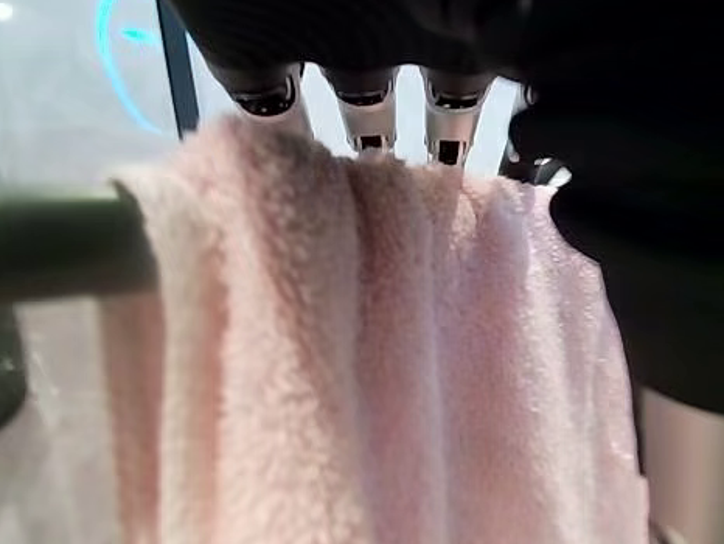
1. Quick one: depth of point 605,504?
About 16.5 centimetres.
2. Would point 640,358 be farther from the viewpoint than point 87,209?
No.
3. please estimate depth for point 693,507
The depth is 7.7 centimetres.
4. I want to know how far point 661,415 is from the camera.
That's 7.4 centimetres.
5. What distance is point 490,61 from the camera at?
Maybe 6.3 centimetres.
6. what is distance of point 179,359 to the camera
Depth: 11.6 centimetres.
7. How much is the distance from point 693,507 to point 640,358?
My estimate is 3.0 centimetres.
